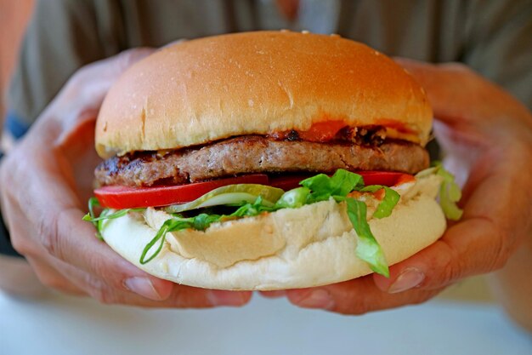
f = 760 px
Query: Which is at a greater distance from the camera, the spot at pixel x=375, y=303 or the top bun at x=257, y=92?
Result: The spot at pixel x=375, y=303
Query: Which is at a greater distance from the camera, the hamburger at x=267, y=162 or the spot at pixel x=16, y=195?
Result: The spot at pixel x=16, y=195
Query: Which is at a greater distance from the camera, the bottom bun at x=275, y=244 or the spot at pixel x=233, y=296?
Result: The spot at pixel x=233, y=296
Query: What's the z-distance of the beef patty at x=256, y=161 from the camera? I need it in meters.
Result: About 0.245 m
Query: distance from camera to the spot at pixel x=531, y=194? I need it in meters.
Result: About 0.304 m
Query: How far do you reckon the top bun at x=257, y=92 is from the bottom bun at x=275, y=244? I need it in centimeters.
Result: About 4.8 cm
